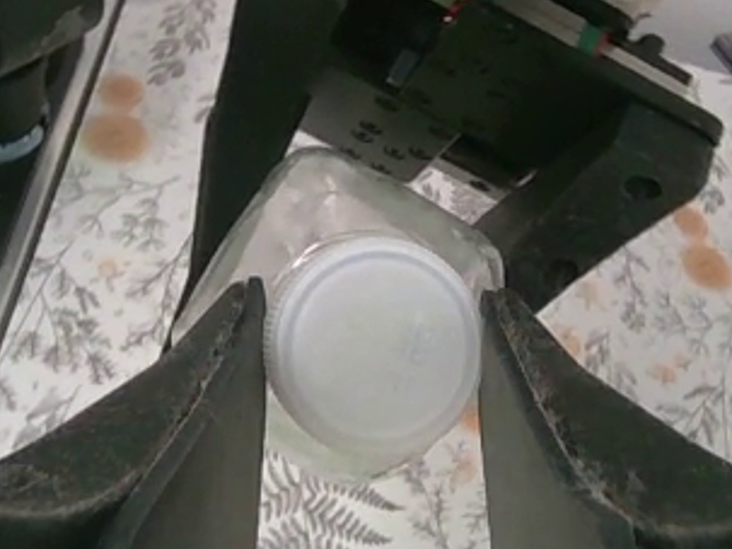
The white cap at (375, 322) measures 33 millimeters across.
